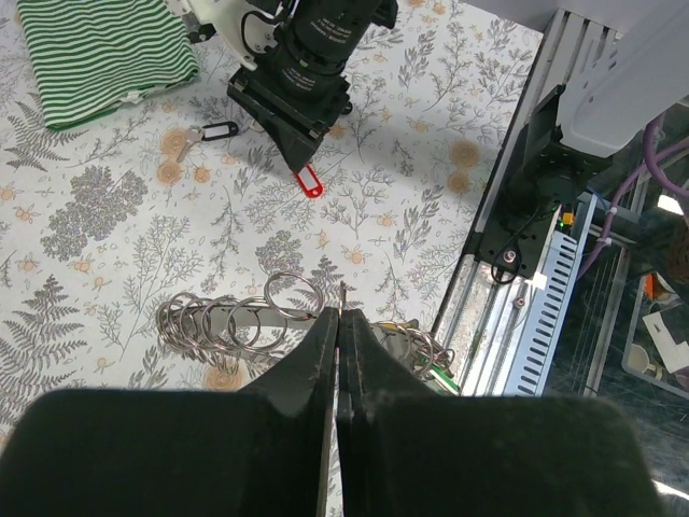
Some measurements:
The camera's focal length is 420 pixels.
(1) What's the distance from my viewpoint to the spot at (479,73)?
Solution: 561mm
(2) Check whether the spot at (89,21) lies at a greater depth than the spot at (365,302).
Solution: yes
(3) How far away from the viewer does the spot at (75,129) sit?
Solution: 501mm
